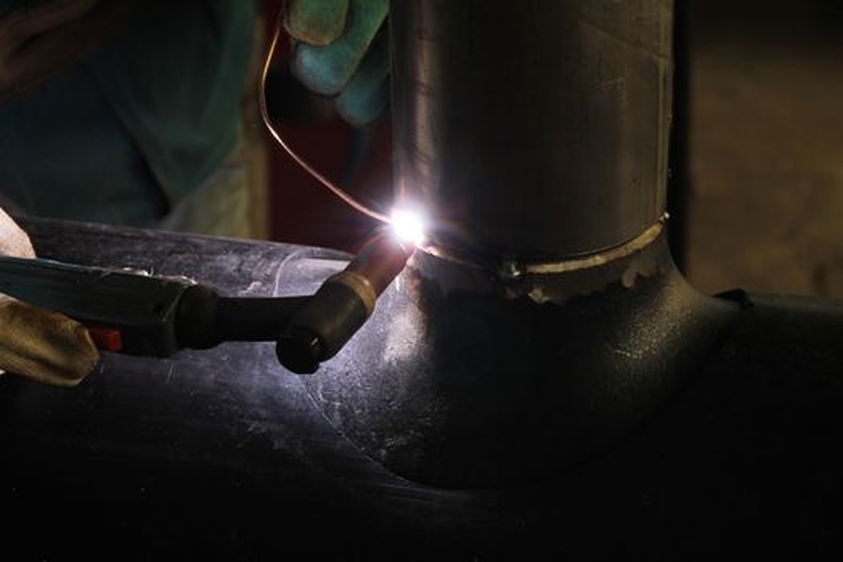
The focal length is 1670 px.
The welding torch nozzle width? About 2.5 cm.
